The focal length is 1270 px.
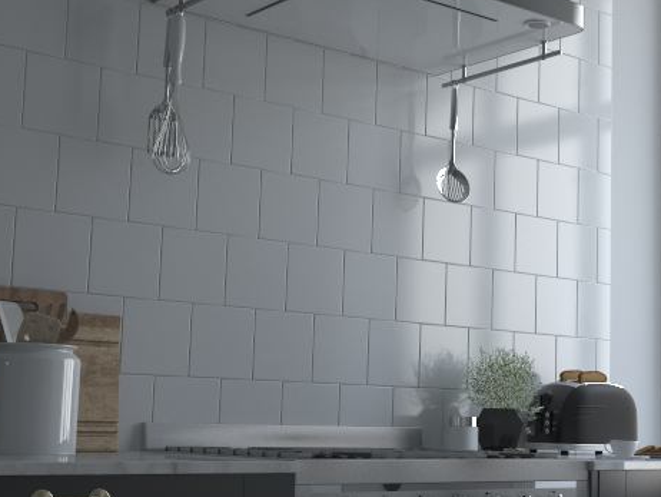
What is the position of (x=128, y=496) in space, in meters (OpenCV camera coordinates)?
(-0.33, 0.41, 2.13)

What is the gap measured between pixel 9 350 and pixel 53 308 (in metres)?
0.26

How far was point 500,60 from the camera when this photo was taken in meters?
3.56

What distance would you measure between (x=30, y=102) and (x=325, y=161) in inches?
29.6

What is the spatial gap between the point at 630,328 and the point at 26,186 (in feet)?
6.22

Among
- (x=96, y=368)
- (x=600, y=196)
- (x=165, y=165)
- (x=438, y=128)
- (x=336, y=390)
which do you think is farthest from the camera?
(x=600, y=196)

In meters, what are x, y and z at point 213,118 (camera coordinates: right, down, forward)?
(-0.27, -0.30, 3.01)

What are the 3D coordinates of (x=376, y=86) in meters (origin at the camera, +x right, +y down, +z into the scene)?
(0.12, -0.42, 3.29)

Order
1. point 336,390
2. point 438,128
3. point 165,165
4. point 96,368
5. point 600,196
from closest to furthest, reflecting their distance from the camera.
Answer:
point 96,368 < point 165,165 < point 336,390 < point 438,128 < point 600,196

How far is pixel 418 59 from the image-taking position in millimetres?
3270

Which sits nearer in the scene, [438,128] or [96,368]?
[96,368]

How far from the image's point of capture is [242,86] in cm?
306

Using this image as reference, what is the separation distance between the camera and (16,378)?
95.3 inches

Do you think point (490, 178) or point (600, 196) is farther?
point (600, 196)

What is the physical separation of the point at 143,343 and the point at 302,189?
565mm

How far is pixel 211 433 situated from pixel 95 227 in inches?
20.8

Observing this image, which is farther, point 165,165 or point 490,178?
point 490,178

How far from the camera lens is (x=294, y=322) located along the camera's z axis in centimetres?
308

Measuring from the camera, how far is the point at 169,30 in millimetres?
2835

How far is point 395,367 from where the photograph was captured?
3246 mm

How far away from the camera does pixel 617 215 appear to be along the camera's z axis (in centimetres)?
379

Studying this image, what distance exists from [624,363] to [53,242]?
5.92 ft

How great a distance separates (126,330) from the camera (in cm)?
283
